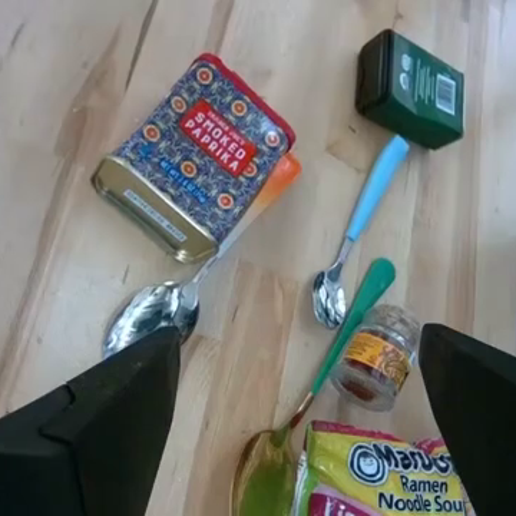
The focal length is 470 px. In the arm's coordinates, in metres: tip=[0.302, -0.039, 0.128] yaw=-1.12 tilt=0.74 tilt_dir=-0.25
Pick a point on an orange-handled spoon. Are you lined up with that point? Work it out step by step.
Orange-handled spoon: pixel (149, 316)
Going straight down, the gripper lands at: (137, 347)
Gap right in the picture: about 0.004 m
Gap up in the picture: about 0.016 m
Picture right, in the arm's axes = (cos(yaw), sin(yaw)) = (cos(-1.12), sin(-1.12)) = (0.436, -0.900)
Picture up, in the arm's axes = (-sin(yaw), cos(yaw)) = (0.900, 0.436)
Move = gap right * picture right + gap up * picture up = 0.004 * (0.436, -0.900) + 0.016 * (0.900, 0.436) = (0.016, 0.003) m
Target = tip + move = (0.302, -0.039) + (0.016, 0.003) = (0.318, -0.036) m
Length of the move = sqrt(0.016^2 + 0.003^2) = 0.016 m
Lined up (within 0.02 m)? 0.016 < 0.02, so yes
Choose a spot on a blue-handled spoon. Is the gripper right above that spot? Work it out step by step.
Blue-handled spoon: pixel (363, 215)
Going straight down, the gripper lands at: (137, 347)
Gap right in the picture: about 0.148 m
Gap up in the picture: about 0.090 m
Picture right, in the arm's axes = (cos(yaw), sin(yaw)) = (cos(-1.12), sin(-1.12)) = (0.436, -0.900)
Picture up, in the arm's axes = (-sin(yaw), cos(yaw)) = (0.900, 0.436)
Move = gap right * picture right + gap up * picture up = 0.148 * (0.436, -0.900) + 0.090 * (0.900, 0.436) = (0.146, -0.094) m
Target = tip + move = (0.302, -0.039) + (0.146, -0.094) = (0.448, -0.133) m
Length of the move = sqrt(0.146^2 + (-0.094)^2) = 0.174 m
Lined up (within 0.02 m)? 0.174 >= 0.02, so no
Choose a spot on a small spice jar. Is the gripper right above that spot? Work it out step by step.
Small spice jar: pixel (373, 357)
Going straight down, the gripper lands at: (137, 347)
Gap right in the picture: about 0.124 m
Gap up in the picture: about -0.005 m
Picture right, in the arm's axes = (cos(yaw), sin(yaw)) = (cos(-1.12), sin(-1.12)) = (0.436, -0.900)
Picture up, in the arm's axes = (-sin(yaw), cos(yaw)) = (0.900, 0.436)
Move = gap right * picture right + gap up * picture up = 0.124 * (0.436, -0.900) + (-0.005) * (0.900, 0.436) = (0.050, -0.114) m
Target = tip + move = (0.302, -0.039) + (0.050, -0.114) = (0.352, -0.153) m
Length of the move = sqrt(0.050^2 + (-0.114)^2) = 0.124 m
Lined up (within 0.02 m)? 0.124 >= 0.02, so no
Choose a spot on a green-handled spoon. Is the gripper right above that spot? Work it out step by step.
Green-handled spoon: pixel (336, 344)
Going straight down, the gripper lands at: (137, 347)
Gap right in the picture: about 0.123 m
Gap up in the picture: about 0.002 m
Picture right, in the arm's axes = (cos(yaw), sin(yaw)) = (cos(-1.12), sin(-1.12)) = (0.436, -0.900)
Picture up, in the arm's axes = (-sin(yaw), cos(yaw)) = (0.900, 0.436)
Move = gap right * picture right + gap up * picture up = 0.123 * (0.436, -0.900) + 0.002 * (0.900, 0.436) = (0.055, -0.110) m
Target = tip + move = (0.302, -0.039) + (0.055, -0.110) = (0.357, -0.149) m
Length of the move = sqrt(0.055^2 + (-0.110)^2) = 0.123 m
Lined up (within 0.02 m)? 0.123 >= 0.02, so no
